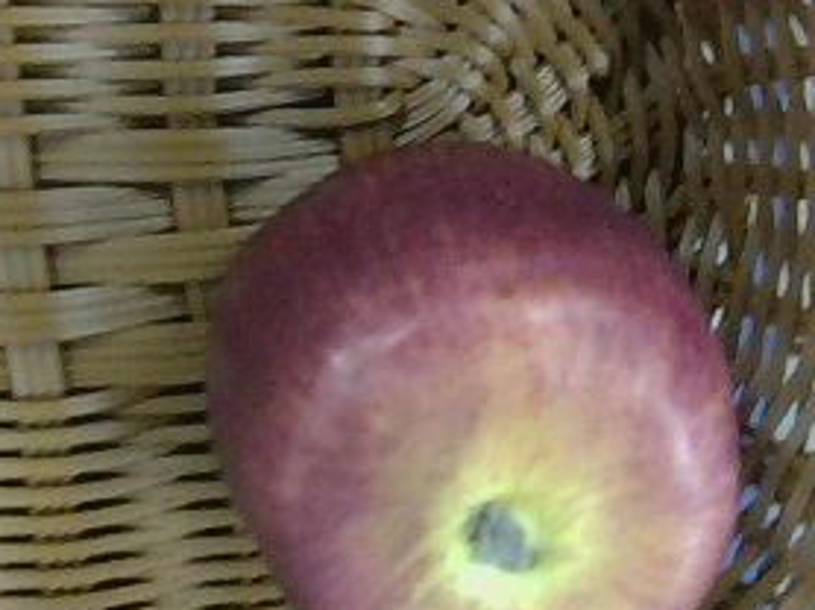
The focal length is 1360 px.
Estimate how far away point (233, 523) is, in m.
0.247
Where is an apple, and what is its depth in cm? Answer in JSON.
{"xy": [473, 414], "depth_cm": 17.4}
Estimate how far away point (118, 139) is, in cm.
22.3
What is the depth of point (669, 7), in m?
0.237
